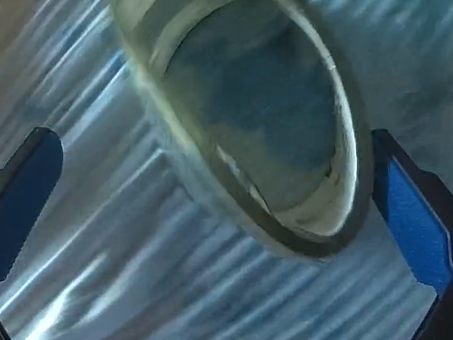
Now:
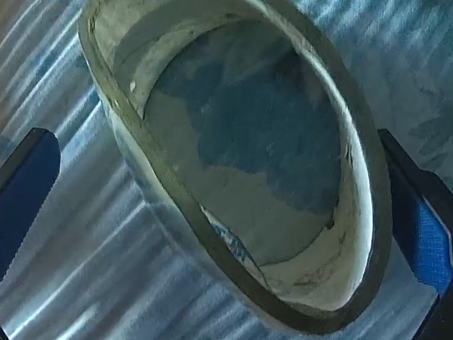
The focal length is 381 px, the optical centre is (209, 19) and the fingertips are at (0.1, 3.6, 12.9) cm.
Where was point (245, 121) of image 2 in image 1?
[246, 86]
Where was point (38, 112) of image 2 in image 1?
[65, 78]
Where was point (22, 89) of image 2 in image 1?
[51, 58]
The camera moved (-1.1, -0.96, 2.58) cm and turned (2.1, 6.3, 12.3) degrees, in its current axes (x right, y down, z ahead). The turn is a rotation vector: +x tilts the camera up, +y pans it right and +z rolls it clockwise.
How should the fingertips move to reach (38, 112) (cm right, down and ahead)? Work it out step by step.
Same point in image 1: (65, 78)
Lens distortion: too large to triangulate
Estimated depth ≈ 13.6 cm
Right of the camera ≈ -6.8 cm
Down from the camera ≈ 3.7 cm
Offset = (right, down, depth) − fingertips = (-6.8, 3.7, 13.6) − (0.1, 3.6, 12.9) = (-6.9, 0.1, 0.7) cm
Would the fingertips close on that exact spot? no
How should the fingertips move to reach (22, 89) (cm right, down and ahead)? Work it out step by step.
Same point in image 1: (51, 58)
Lens distortion: too large to triangulate
Estimated depth ≈ 14.1 cm
Right of the camera ≈ -7.7 cm
Down from the camera ≈ 2.9 cm
Offset = (right, down, depth) − fingertips = (-7.7, 2.9, 14.1) − (0.1, 3.6, 12.9) = (-7.8, -0.7, 1.2) cm
Would the fingertips close on that exact spot? no
